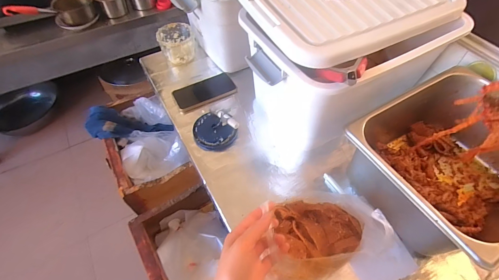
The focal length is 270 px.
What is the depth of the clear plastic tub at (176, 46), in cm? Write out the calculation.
Edges: (176, 22), (176, 65)
Physical size ≈ 12.1 cm
Size in the image = 65 - 22 = 43 px
Distance = focal length × physical size / size in the image = 270 × 12.1 / 43 = 76.0 cm
